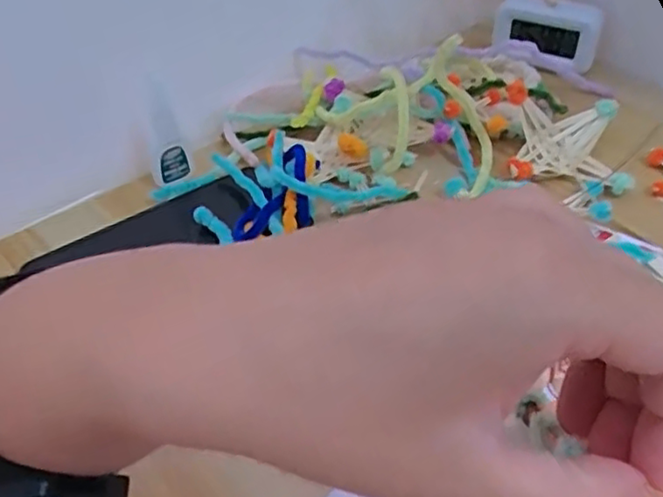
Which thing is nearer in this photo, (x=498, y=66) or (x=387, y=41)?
(x=498, y=66)

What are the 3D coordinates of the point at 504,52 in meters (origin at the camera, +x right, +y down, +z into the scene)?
(0.139, -0.158, 0.523)

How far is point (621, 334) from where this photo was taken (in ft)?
0.436

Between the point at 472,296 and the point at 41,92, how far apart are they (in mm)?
284

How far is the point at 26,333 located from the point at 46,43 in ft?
0.563

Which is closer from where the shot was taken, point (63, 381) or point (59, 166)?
point (63, 381)

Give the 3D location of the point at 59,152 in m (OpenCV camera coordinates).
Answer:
(-0.170, -0.060, 0.406)

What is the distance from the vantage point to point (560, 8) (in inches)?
20.49

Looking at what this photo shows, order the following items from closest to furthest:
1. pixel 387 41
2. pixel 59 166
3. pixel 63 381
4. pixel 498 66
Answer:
pixel 63 381 < pixel 59 166 < pixel 498 66 < pixel 387 41

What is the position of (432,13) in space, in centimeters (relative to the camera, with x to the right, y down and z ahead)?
(9.5, -22.0, 60.8)

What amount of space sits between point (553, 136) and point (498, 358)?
0.372 meters

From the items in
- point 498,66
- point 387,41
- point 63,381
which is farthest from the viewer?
point 387,41

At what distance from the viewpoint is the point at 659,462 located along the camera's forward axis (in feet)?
0.496

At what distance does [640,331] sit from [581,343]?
0.041 ft

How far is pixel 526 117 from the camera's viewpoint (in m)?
0.459

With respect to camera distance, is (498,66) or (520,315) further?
(498,66)

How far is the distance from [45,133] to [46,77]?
0.068 meters

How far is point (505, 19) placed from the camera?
0.558 m

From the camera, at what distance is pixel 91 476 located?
198 millimetres

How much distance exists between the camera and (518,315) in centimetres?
12.7

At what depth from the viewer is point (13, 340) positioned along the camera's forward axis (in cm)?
17.3

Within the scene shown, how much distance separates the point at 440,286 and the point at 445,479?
0.137ft

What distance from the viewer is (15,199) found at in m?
0.437
